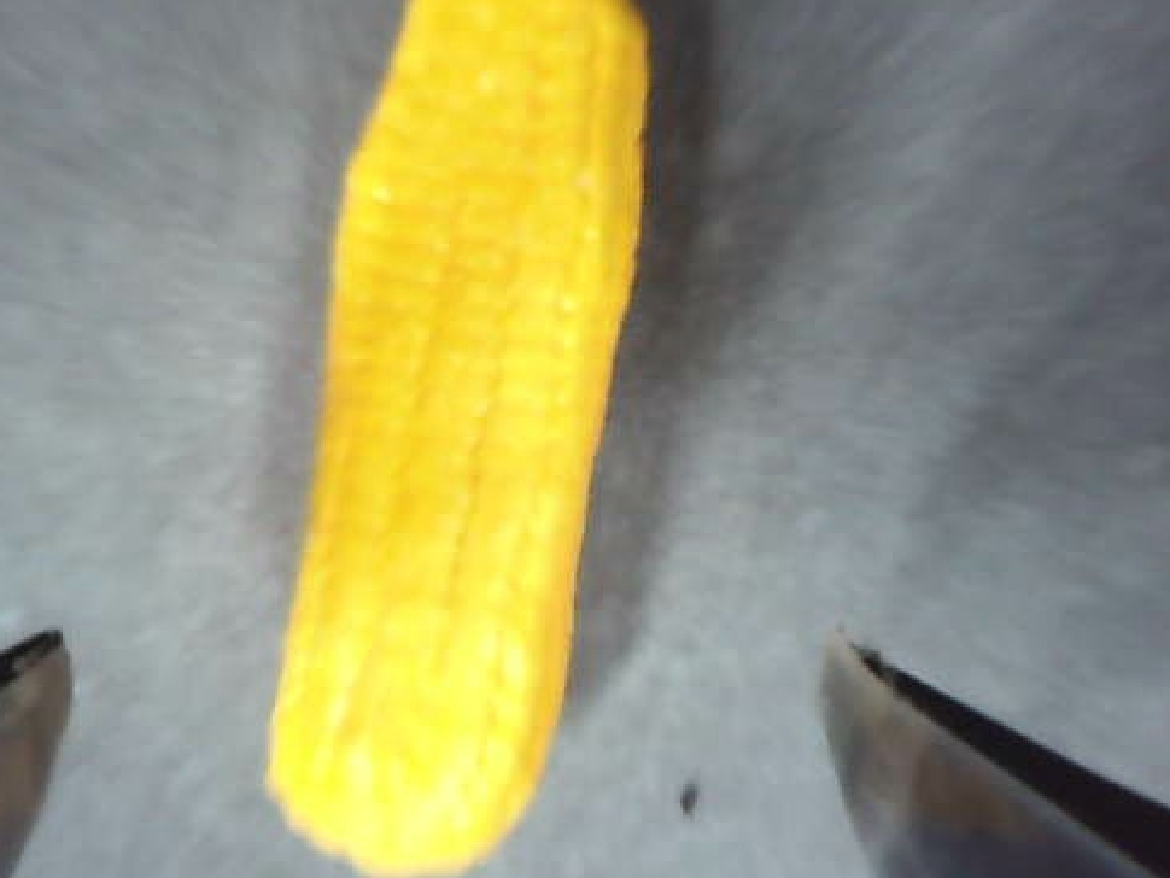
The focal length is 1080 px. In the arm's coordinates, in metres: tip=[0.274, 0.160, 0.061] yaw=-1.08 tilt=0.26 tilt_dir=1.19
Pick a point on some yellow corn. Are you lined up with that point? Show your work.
Yellow corn: pixel (493, 177)
Spot straight below the gripper: (480, 633)
Error right in the image ~ -0.001 m
Error up in the image ~ 0.060 m
Image right, in the arm's axes = (cos(yaw), sin(yaw)) = (cos(-1.08), sin(-1.08)) = (0.471, -0.882)
Image up, in the arm's axes = (-sin(yaw), cos(yaw)) = (0.882, 0.471)
Move = error right * image right + error up * image up = -0.001 * (0.471, -0.882) + 0.060 * (0.882, 0.471) = (0.052, 0.029) m
Target = tip + move = (0.274, 0.160) + (0.052, 0.029) = (0.326, 0.189) m
Length of the move = sqrt(0.052**2 + 0.029**2) = 0.060 m
Lined up (within 0.02 m)? 0.060 >= 0.02, so no
